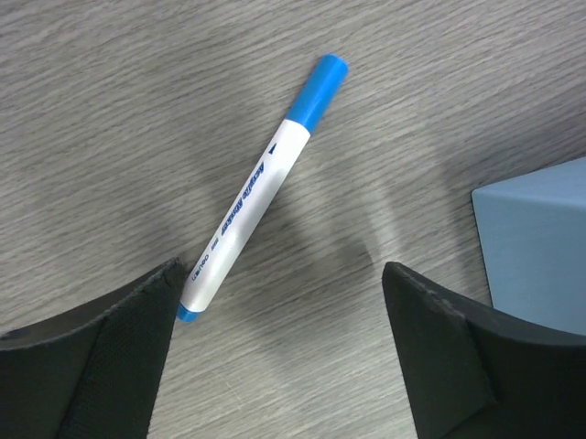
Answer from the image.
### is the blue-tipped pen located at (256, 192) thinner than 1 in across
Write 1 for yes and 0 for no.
1

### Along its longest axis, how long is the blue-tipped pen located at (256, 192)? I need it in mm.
It's about 124 mm long.

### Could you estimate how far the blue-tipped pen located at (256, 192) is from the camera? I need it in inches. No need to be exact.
6 in, roughly.

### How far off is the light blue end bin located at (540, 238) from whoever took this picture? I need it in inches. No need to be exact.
I'd say 5 in.

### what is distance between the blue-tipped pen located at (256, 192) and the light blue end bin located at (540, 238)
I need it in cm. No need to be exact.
They're about 10 cm apart.

